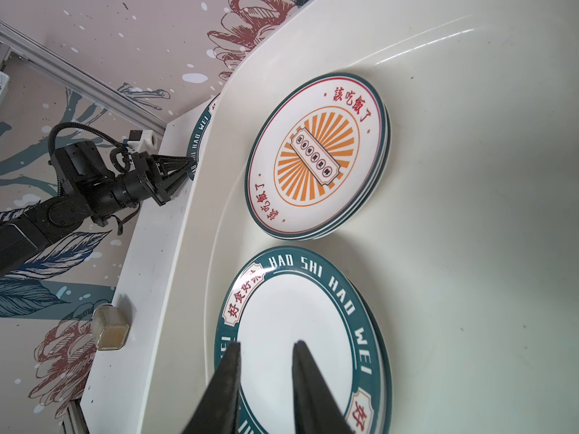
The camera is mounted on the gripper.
> Under 0.25 meters from the camera, the small brass-coloured block seen at 111,327?
no
> Give me the depth of the spot at 100,62. (Unit: metres)
0.514 meters
> The spot at 19,138 is how far from the camera, in metres?
0.490 meters
> Find the distance between the spot at 74,184 and the camera. (Unit: metres)
0.373 meters
> Please verify whether the lens is less than 0.4 meters from the spot at 378,255.
yes
